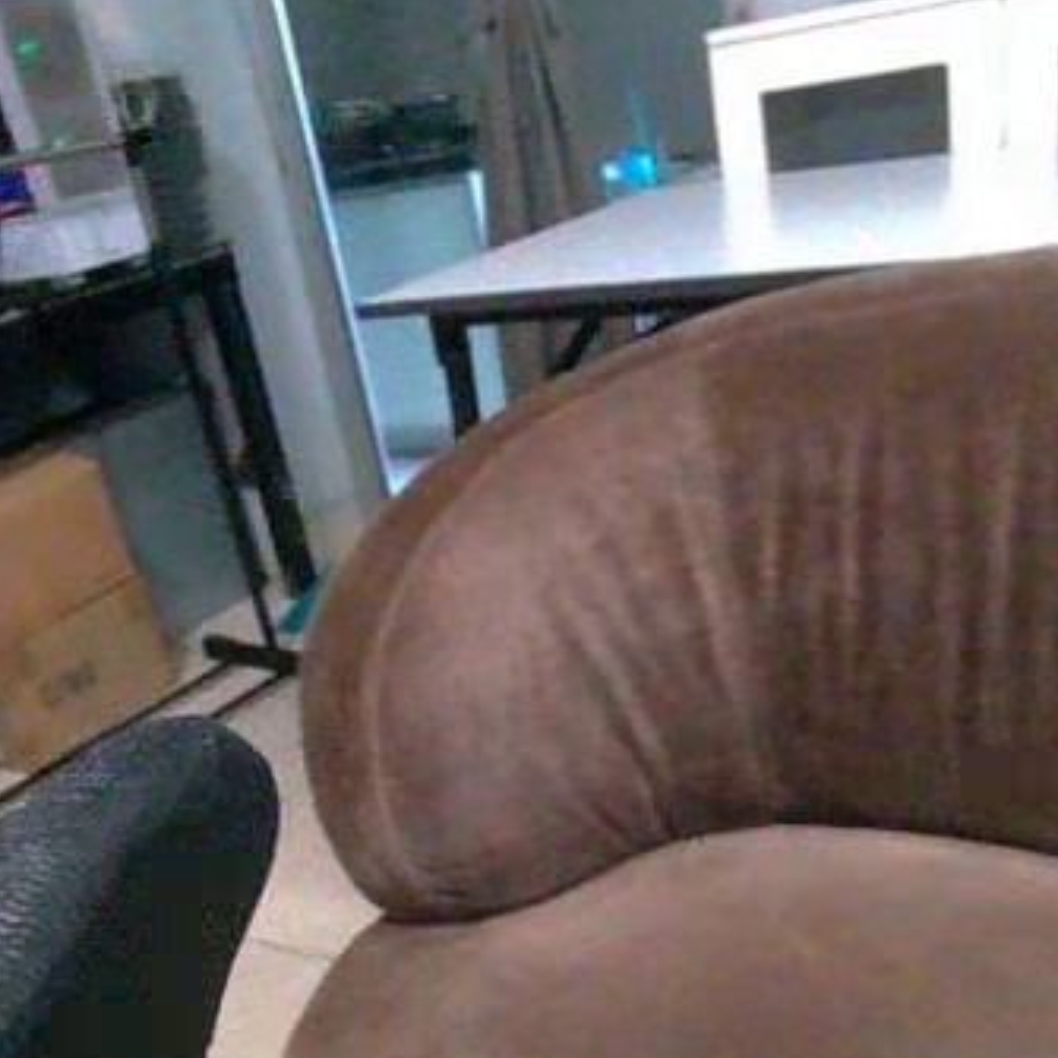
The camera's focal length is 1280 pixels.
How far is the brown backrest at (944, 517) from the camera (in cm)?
87.7
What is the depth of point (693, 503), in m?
0.89
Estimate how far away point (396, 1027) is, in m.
0.79
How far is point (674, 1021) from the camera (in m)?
0.73
